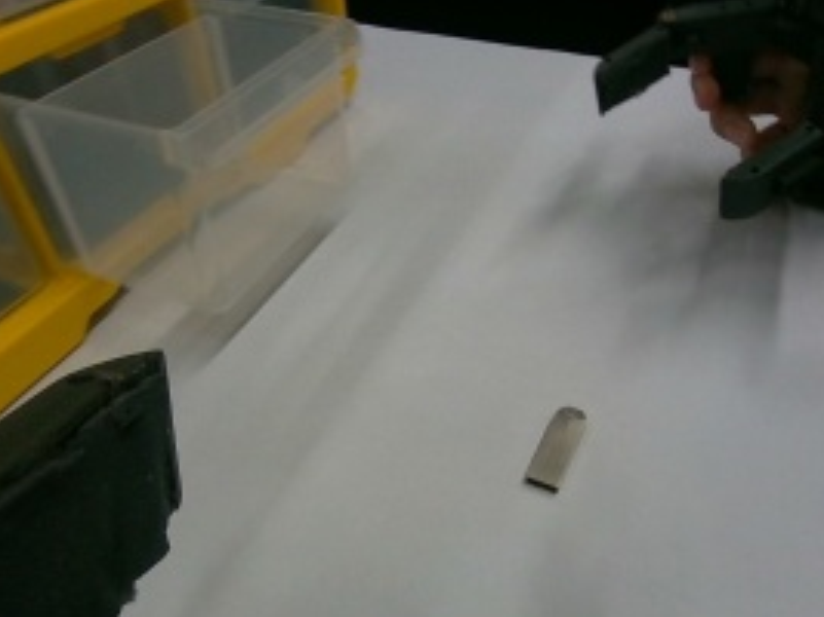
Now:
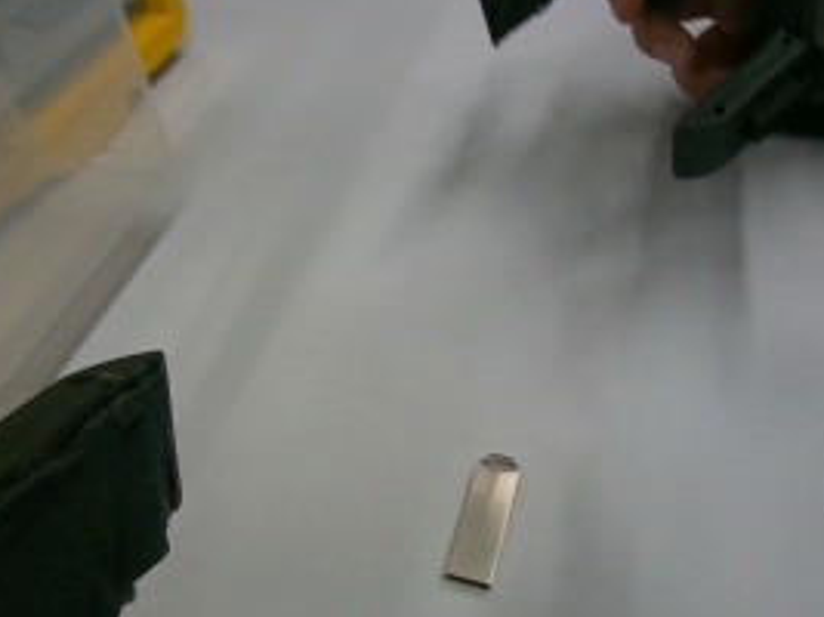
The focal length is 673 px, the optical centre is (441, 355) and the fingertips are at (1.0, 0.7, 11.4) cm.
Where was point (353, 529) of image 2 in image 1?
[460, 442]
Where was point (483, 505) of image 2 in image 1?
[558, 438]
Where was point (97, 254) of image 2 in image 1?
[290, 237]
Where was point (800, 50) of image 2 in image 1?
[819, 135]
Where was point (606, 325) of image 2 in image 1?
[660, 331]
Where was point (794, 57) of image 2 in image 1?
[814, 139]
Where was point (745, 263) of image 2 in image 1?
[779, 299]
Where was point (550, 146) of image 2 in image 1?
[636, 200]
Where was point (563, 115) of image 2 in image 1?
[649, 179]
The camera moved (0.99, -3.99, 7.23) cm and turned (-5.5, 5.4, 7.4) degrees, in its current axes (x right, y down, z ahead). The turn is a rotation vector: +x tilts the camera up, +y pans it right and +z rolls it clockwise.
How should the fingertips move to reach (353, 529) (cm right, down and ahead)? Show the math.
In image 1: (460, 442)
Lens distortion: small
Without the rotation = (460, 442) rotated by (5.5, -5.4, -7.4) degrees = (404, 378)
Shift in y = 378 − 529 = -151 px
Pixels from centre = 378 − 355 = 23 px
Depth = (focal length × move down − pixels from centre × move ahead) ÷ shift = (673 × (-3.99) − 23 × 7.23) ÷ (-151) = (-2685.27 − 166.29) ÷ (-151) = -2851.56 ÷ (-151) = 18.9 cm
Right of the camera = (x − centre x) × depth ÷ focal length = (353 − 441) × 18.9 ÷ 673 = -2.5 cm
Down from the camera = (y − centre y) × depth ÷ focal length = (529 − 355) × 18.9 ÷ 673 = 4.9 cm
Offset = (right, down, depth) − fingertips = (-2.5, 4.9, 18.9) − (1.0, 0.7, 11.4) = (-3.5, 4.2, 7.5) cm
Would the fingertips close on that exact spot? no
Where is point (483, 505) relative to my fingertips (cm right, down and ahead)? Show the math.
In image 1: (558, 438)
Lens distortion: small
Without the rotation = (558, 438) rotated by (5.5, -5.4, -7.4) degrees = (498, 361)
Shift in y = 361 − 505 = -144 px
Pixels from centre = 361 − 355 = 6 px
Depth = (focal length × move down − pixels from centre × move ahead) ÷ shift = (673 × (-3.99) − 6 × 7.23) ÷ (-144) = (-2685.27 − 43.38) ÷ (-144) = -2728.65 ÷ (-144) = 18.9 cm
Right of the camera = (x − centre x) × depth ÷ focal length = (483 − 441) × 18.9 ÷ 673 = 1.2 cm
Down from the camera = (y − centre y) × depth ÷ focal length = (505 − 355) × 18.9 ÷ 673 = 4.2 cm
Offset = (right, down, depth) − fingertips = (1.2, 4.2, 18.9) − (1.0, 0.7, 11.4) = (0.2, 3.5, 7.5) cm
Would the fingertips close on that exact spot? no
